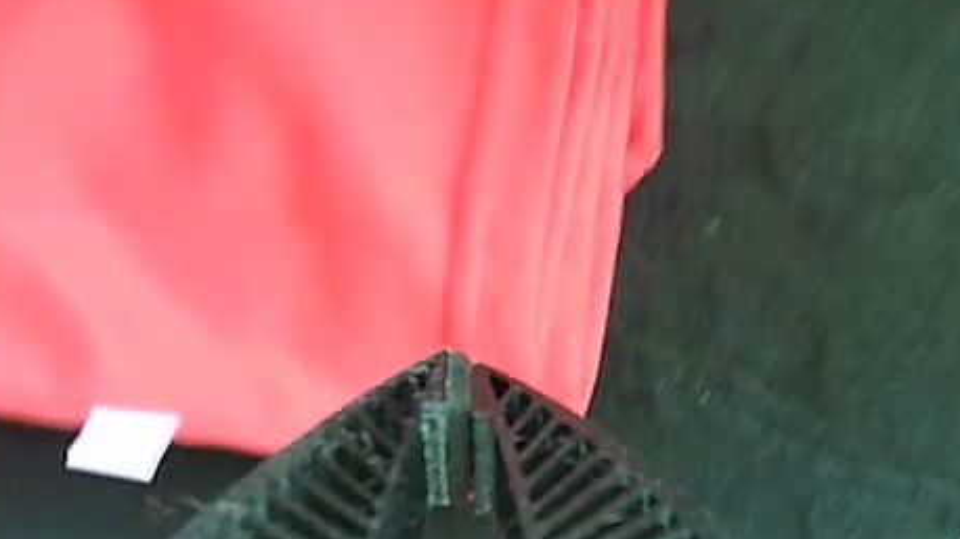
Looking at the small white tag, how wide is it?
Answer:
Best guess: 21 mm.
Give me the depth of the small white tag.
Answer:
That's 213 mm.
Give me the depth of the red shirt.
Answer:
It's roughly 215 mm from the lens.
